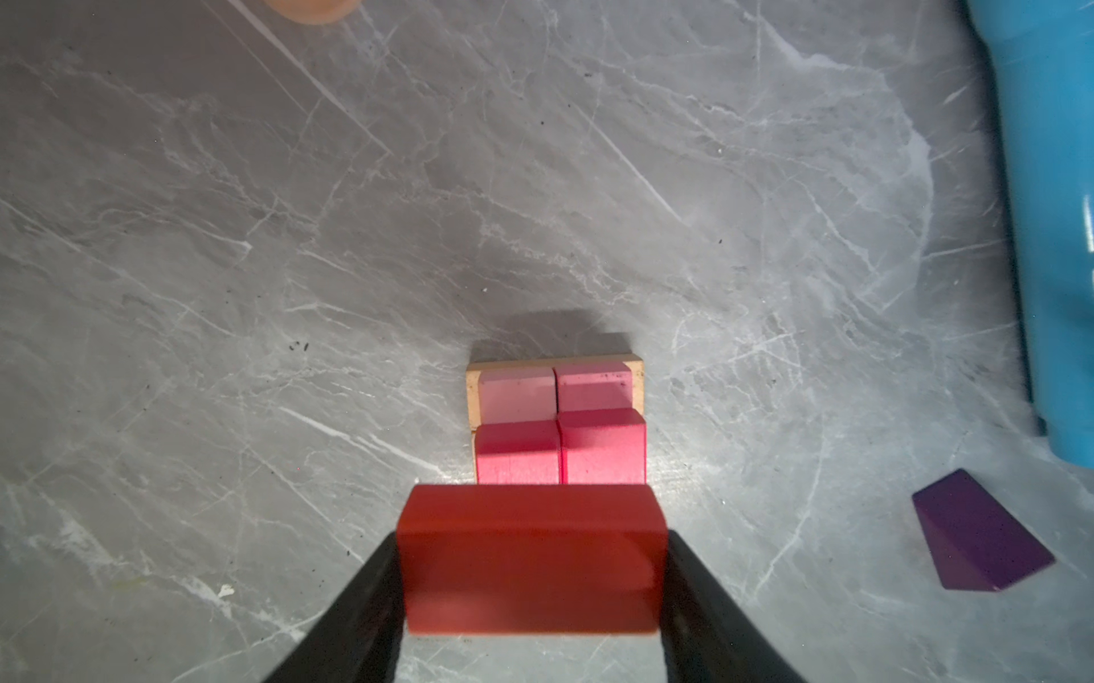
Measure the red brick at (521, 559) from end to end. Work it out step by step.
Physical span ≈ 5.9 cm
Endpoints: (400, 559), (665, 559)
Span in the image = 665 − 400 = 265 px
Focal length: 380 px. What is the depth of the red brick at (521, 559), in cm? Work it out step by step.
Depth = focal length × physical span ÷ span in the image = 380 × 5.9 ÷ 265 = 8.5 cm
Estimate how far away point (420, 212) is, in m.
0.162
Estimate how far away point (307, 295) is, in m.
0.165
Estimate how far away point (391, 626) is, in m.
0.082
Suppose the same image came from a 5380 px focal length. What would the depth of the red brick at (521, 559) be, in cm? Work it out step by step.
Depth = focal length × physical span ÷ span in the image = 5380 × 5.9 ÷ 265 = 119.8 cm
